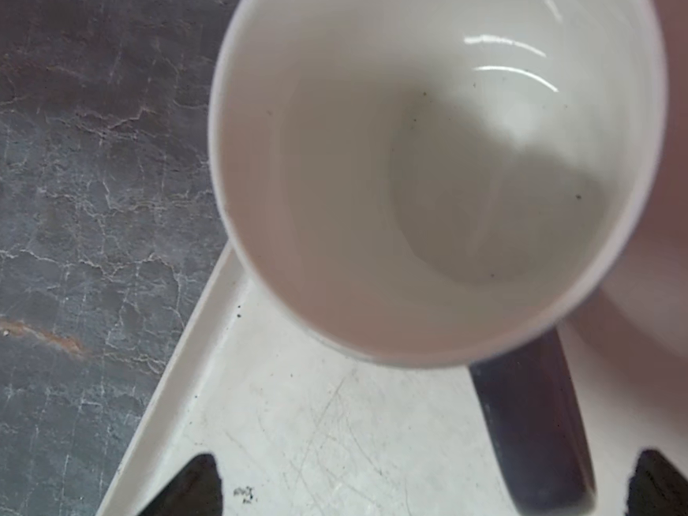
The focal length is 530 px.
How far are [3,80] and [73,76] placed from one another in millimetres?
45

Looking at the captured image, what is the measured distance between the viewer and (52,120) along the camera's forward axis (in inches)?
10.28

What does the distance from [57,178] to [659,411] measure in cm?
25.6

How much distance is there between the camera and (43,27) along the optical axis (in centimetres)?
26.7

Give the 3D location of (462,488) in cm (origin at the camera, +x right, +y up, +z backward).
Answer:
(3.9, -6.7, -17.4)

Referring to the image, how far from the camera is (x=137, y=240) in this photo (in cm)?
23.7

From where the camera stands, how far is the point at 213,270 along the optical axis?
0.696ft

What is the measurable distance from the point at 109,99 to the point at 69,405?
0.12 m

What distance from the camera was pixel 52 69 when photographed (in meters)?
0.26

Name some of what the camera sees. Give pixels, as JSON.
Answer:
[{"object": "dark purple handle", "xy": [536, 446]}]

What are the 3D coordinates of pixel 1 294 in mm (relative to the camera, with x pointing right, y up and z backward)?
(-151, -13, -267)

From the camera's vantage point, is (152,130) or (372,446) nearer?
(372,446)

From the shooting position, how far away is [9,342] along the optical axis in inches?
10.37

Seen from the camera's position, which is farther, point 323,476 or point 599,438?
point 323,476

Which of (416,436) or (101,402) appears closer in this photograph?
(416,436)

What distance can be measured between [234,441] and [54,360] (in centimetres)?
9.5

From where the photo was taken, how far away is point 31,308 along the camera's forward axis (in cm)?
25.9

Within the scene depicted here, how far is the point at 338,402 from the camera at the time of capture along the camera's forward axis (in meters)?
0.19
